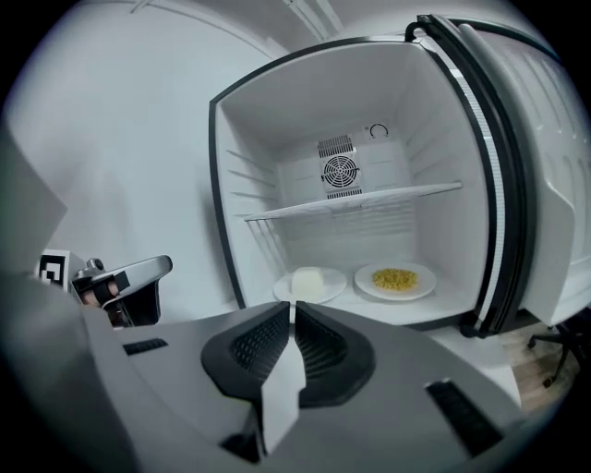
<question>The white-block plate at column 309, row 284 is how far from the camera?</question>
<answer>Approximately 25.7 cm.</answer>
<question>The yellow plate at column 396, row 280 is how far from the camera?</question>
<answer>Approximately 21.5 cm.</answer>
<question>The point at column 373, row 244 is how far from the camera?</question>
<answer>Approximately 33.3 cm.</answer>
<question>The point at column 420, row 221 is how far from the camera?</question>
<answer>Approximately 26.0 cm.</answer>
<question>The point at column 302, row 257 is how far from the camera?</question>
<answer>Approximately 40.2 cm.</answer>
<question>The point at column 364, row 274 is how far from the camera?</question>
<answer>Approximately 27.1 cm.</answer>
